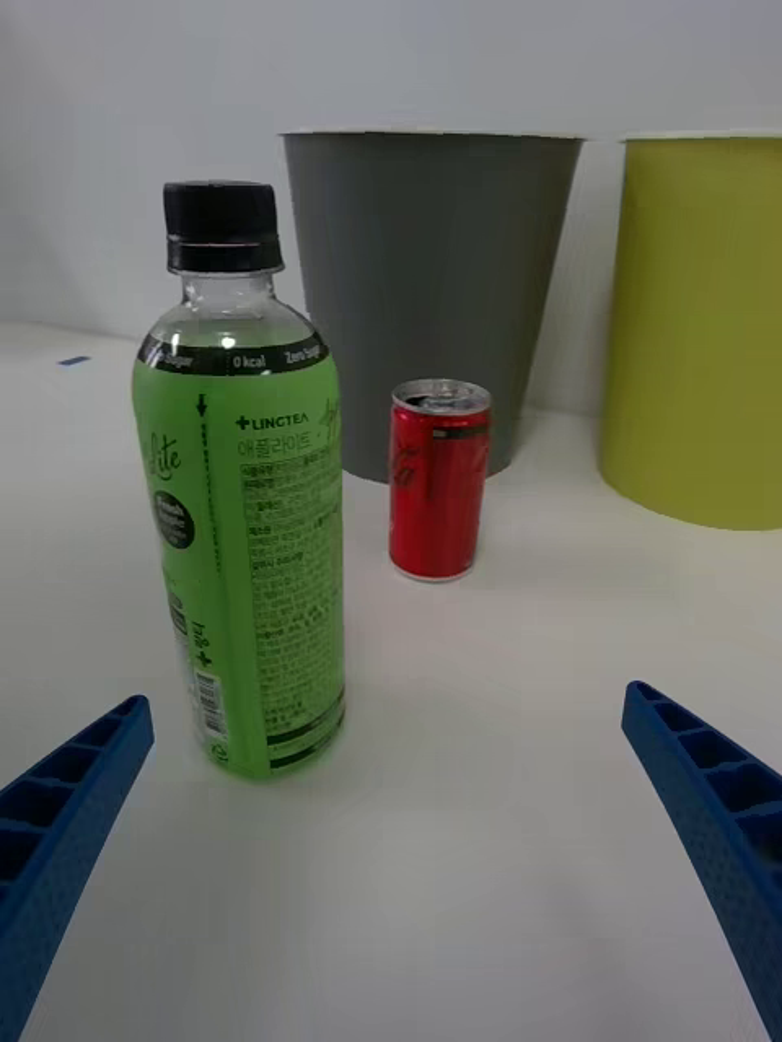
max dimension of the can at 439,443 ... 112 mm
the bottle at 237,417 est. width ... 59 mm
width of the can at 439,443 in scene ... 51 mm
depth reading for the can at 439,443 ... 323 mm
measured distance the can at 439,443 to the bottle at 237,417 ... 164 mm
